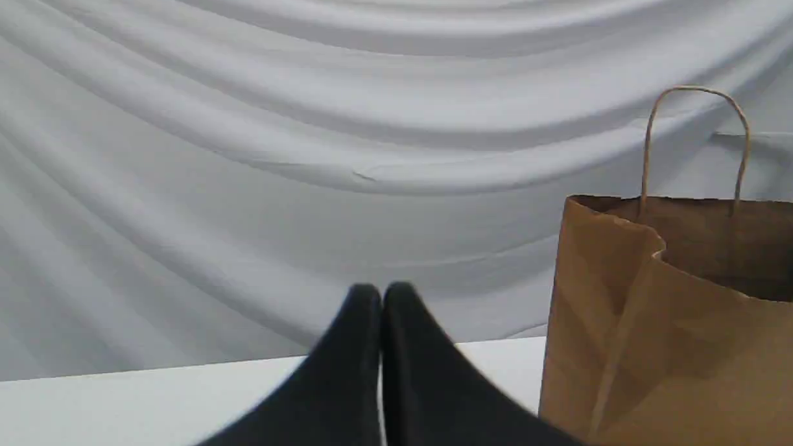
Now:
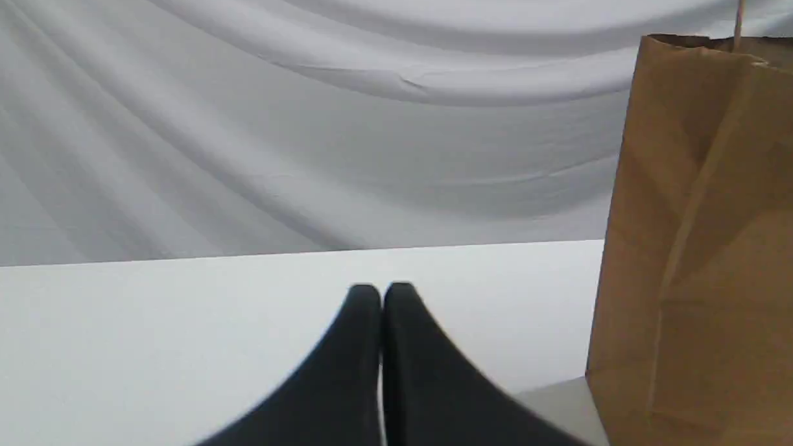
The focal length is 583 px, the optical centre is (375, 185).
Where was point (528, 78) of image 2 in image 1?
[470, 169]
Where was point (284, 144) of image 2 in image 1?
[239, 234]
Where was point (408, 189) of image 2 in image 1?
[360, 274]
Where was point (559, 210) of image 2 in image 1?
[503, 288]
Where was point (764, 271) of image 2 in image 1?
[672, 424]
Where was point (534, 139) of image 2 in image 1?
[478, 224]
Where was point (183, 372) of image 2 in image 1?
out of view
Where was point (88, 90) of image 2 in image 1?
[40, 186]
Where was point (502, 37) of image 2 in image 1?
[445, 133]
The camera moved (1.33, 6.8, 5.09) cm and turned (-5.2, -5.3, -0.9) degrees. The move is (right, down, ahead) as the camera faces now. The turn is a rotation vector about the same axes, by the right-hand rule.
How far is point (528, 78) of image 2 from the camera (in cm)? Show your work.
Same point in image 1: (470, 169)
Lens distortion: small
With the camera's turn undone = (470, 169) rotated by (5.2, 5.3, 0.9) degrees = (528, 117)
Shift in y = 117 - 78 = 39 px
Pixels from centre = 117 - 185 = -68 px
Depth = (focal length * move down - pixels from centre * move ahead) / shift = (583 * 6.8 - (-68) * 5.09) / 39 = (3964.4 - (-346.12)) / 39 = 4310.52 / 39 = 110.5 cm
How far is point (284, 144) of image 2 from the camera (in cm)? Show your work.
Same point in image 1: (239, 234)
Lens distortion: small
With the camera's turn undone = (239, 234) rotated by (5.2, 5.3, 0.9) degrees = (295, 179)
Shift in y = 179 - 144 = 35 px
Pixels from centre = 179 - 185 = -6 px
Depth = (focal length * move down - pixels from centre * move ahead) / shift = (583 * 6.8 - (-6) * 5.09) / 35 = (3964.4 - (-30.54)) / 35 = 3994.94 / 35 = 114.1 cm
